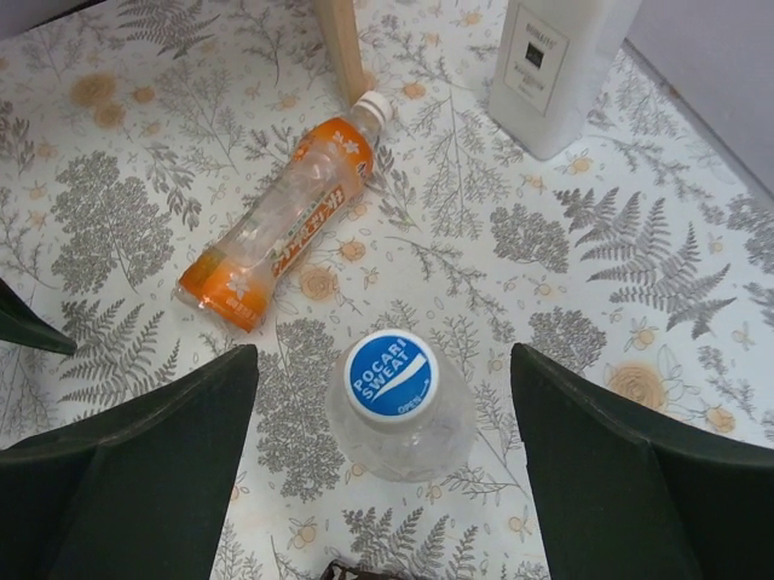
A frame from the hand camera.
### If a robot that mixes up left and right were told to grab the one on the left in this view, which of the orange bottle at [232, 278] or the blue-topped cap at [391, 369] would it grab?
The blue-topped cap.

### If the orange bottle at [232, 278] were knocked directly away from the blue-topped cap at [391, 369], would it slide toward the left or right edge of the picture?
Left.

### If you index the photo as a matrix with rows counted from the top, does the orange bottle at [232, 278] sit in a later row than the blue-topped cap at [391, 369]?
No.

